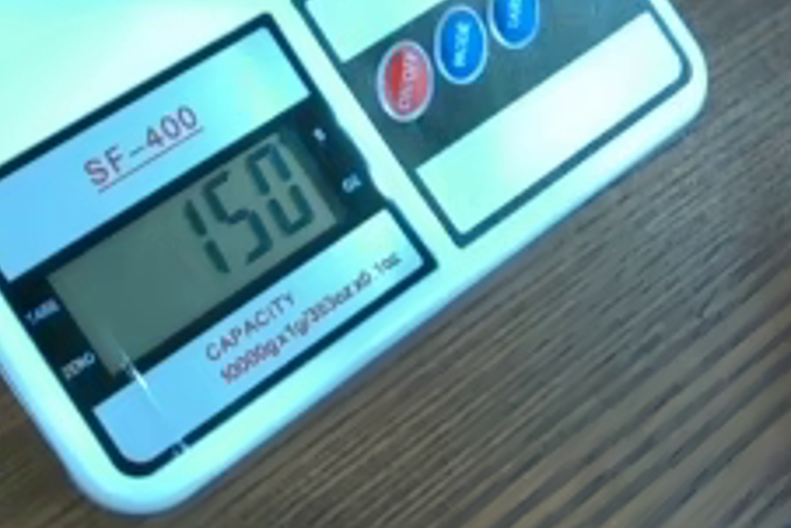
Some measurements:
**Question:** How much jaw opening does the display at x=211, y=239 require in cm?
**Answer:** About 2.0 cm

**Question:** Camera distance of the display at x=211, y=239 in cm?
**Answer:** About 19.7 cm

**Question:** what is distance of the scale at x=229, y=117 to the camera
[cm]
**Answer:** About 20.2 cm

